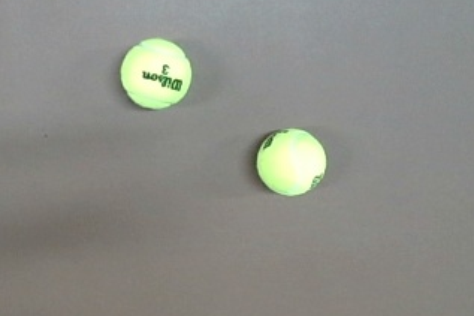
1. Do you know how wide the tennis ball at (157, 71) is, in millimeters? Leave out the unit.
66
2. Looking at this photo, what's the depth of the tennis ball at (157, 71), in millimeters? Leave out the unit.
545
